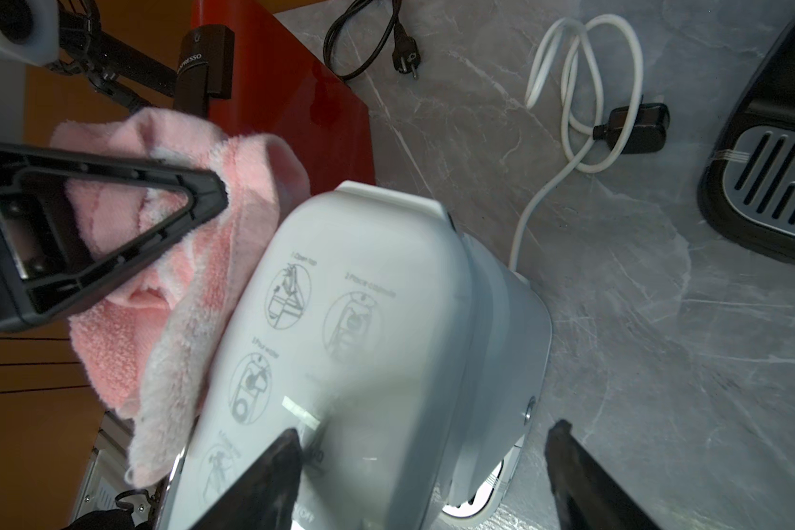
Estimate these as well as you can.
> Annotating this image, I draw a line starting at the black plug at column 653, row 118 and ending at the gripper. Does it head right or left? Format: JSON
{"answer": "left"}
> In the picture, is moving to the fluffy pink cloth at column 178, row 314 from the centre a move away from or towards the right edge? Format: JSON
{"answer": "away from"}
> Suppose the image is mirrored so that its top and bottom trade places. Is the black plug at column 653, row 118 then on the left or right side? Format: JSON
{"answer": "right"}
